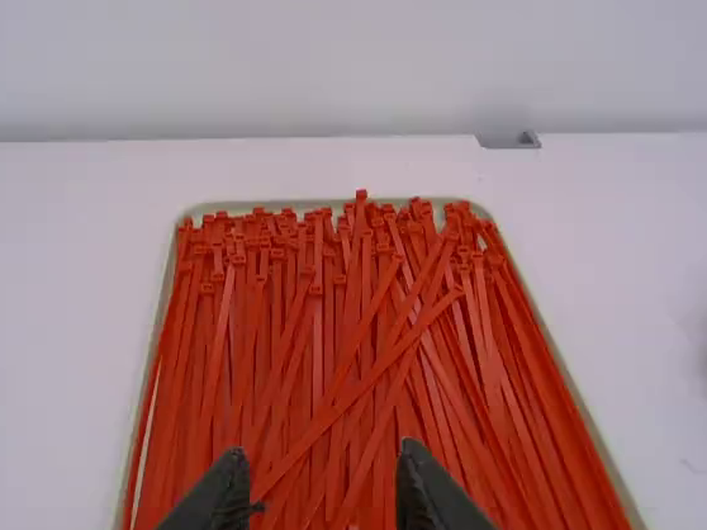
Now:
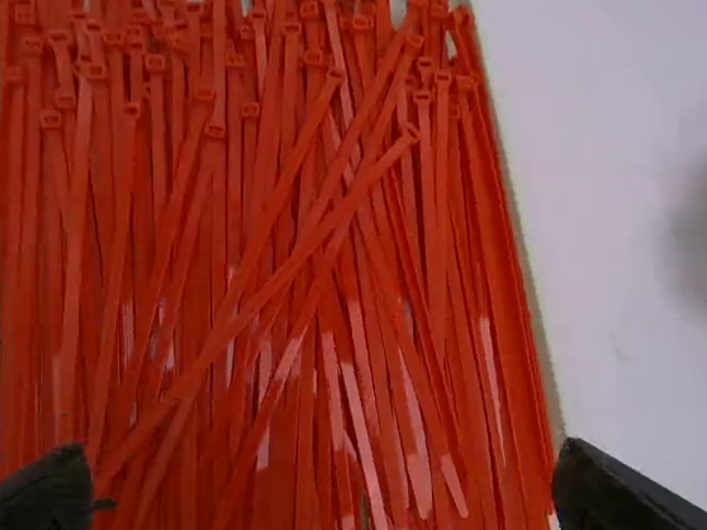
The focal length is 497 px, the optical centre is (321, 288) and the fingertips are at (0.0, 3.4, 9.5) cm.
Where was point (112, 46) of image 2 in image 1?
[250, 246]
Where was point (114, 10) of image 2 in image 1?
[251, 231]
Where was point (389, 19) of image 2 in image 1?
[434, 228]
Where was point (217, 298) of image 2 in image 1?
[316, 399]
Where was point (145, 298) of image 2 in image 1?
[261, 398]
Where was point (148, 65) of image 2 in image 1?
[273, 254]
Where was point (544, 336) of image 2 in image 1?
[593, 425]
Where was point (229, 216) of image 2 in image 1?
[325, 345]
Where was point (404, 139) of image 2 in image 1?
[453, 293]
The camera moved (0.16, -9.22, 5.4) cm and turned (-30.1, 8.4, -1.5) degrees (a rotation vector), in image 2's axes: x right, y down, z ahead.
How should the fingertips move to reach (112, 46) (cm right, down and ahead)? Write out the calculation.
Match in image 1: (250, 246)
Lens distortion: small
Without the rotation = (250, 246) rotated by (30.1, -8.4, 1.5) degrees = (152, -71)
Disparity in y = -71 − 46 = -117 px
Pixels from centre = -71 − 288 = -359 px
Depth = (focal length × move down − pixels from centre × move ahead) / disparity = (497 × (-9.22) − (-359) × 5.4) / (-117) = (-4582.34 − (-1938.6)) / (-117) = -2643.74 / (-117) = 22.6 cm
Right of the camera ≈ -9.6 cm
Down from the camera ≈ -11.2 cm
Offset = (right, down, depth) − fingertips = (-9.6, -11.2, 22.6) − (0.0, 3.4, 9.5) = (-9.6, -14.6, 13.1) cm
If I closed now, would that point be between the fingertips? no
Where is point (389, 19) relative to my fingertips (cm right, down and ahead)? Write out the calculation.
Match in image 1: (434, 228)
Lens distortion: small
Without the rotation = (434, 228) rotated by (30.1, -8.4, 1.5) degrees = (381, -77)
Disparity in y = -77 − 19 = -96 px
Pixels from centre = -77 − 288 = -365 px
Depth = (focal length × move down − pixels from centre × move ahead) / disparity = (497 × (-9.22) − (-365) × 5.4) / (-96) = (-4582.34 − (-1971)) / (-96) = -2611.34 / (-96) = 27.2 cm
Right of the camera ≈ 3.8 cm
Down from the camera ≈ -14.9 cm
Offset = (right, down, depth) − fingertips = (3.8, -14.9, 27.2) − (0.0, 3.4, 9.5) = (3.8, -18.3, 17.7) cm
If I closed now, would that point be between the fingertips? no
